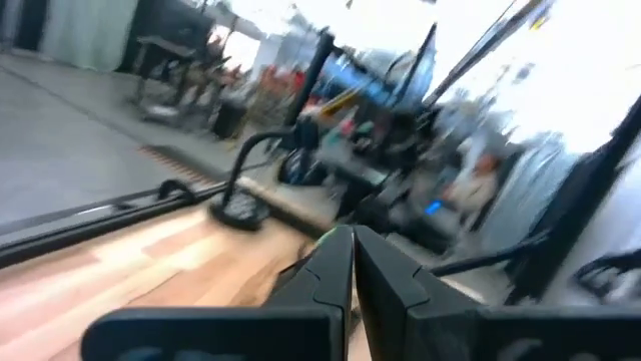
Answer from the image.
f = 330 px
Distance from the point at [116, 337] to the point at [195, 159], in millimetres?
approximately 3339mm
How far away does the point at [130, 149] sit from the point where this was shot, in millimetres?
approximately 2822mm
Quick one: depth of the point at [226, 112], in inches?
approximately 149.3in
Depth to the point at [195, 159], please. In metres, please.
approximately 3.137m
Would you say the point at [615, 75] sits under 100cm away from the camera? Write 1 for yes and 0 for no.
0
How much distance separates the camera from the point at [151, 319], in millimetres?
approximately 35mm
